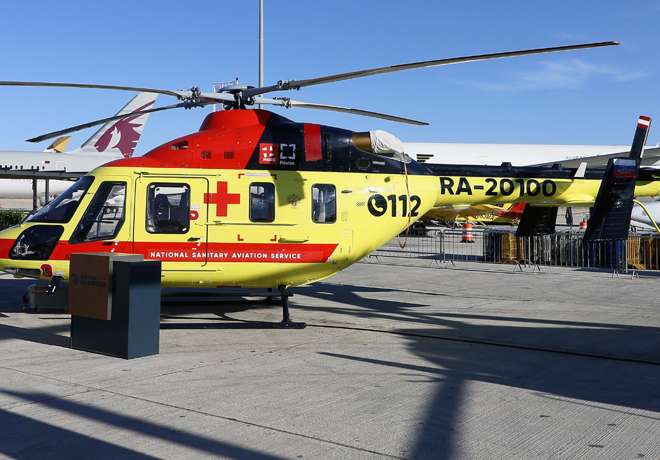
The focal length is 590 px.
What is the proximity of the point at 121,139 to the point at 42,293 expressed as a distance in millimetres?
29504

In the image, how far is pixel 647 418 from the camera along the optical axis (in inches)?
200

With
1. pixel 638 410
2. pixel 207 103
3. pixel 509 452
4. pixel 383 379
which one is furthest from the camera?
pixel 207 103

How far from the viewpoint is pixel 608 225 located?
1009 cm

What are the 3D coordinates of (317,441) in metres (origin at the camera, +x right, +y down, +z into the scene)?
(-0.09, 1.58, 4.46)

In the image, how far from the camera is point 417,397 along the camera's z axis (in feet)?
18.4

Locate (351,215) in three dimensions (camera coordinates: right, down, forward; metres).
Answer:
(0.36, -0.23, 9.72)

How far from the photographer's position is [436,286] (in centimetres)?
1420

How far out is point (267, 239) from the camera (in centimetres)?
933

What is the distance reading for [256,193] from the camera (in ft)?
30.7

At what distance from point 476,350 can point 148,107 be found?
31419mm

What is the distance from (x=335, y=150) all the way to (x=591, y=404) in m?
5.59

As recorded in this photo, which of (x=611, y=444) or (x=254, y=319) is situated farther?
(x=254, y=319)

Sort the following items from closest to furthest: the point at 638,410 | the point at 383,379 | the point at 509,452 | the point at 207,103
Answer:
the point at 509,452 < the point at 638,410 < the point at 383,379 < the point at 207,103

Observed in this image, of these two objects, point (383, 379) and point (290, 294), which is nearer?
point (383, 379)

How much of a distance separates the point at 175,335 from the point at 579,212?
56.6 metres

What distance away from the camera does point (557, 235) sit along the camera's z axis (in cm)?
1863

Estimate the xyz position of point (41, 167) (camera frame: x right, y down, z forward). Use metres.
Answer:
(-16.68, -3.62, 34.08)

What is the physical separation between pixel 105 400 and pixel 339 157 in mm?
5517

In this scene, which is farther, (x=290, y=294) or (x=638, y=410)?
(x=290, y=294)

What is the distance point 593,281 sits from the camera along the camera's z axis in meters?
15.0

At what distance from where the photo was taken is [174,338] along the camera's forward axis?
27.2ft

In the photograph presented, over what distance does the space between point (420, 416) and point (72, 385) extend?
342 centimetres
